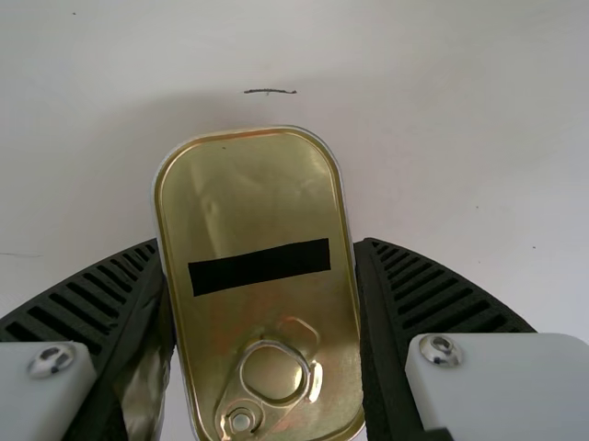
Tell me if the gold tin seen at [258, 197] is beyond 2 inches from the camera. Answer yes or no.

yes

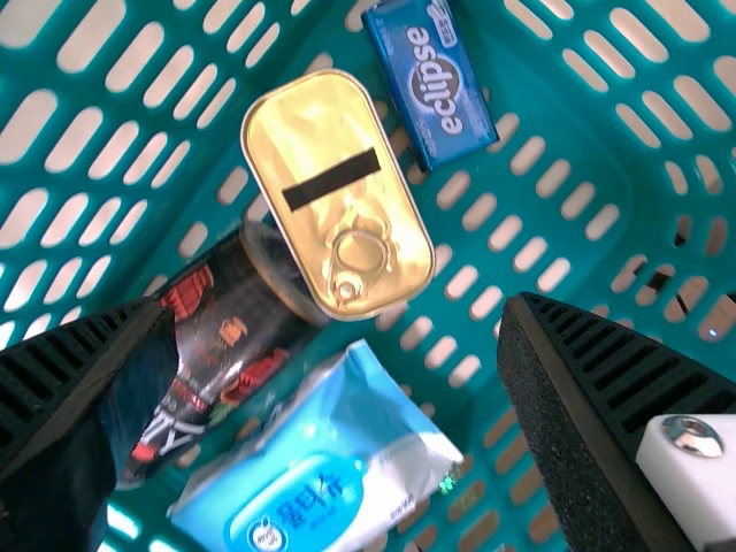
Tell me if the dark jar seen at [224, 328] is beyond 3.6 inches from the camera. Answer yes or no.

yes

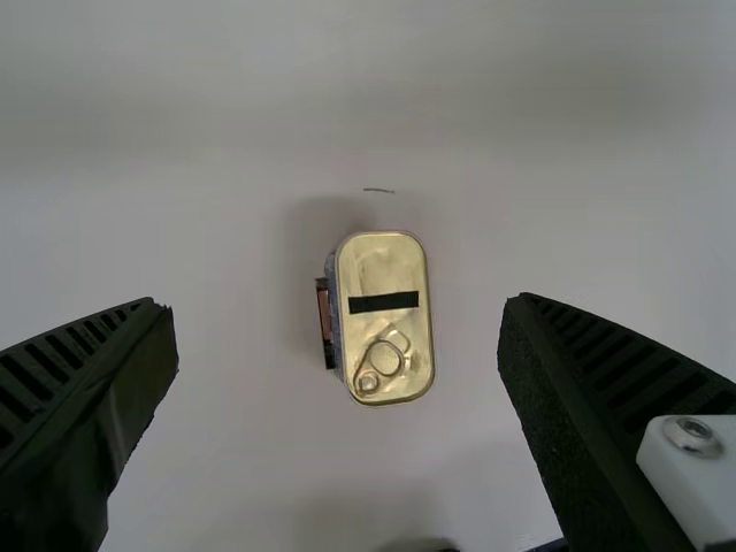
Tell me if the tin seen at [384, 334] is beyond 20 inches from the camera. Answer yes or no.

no

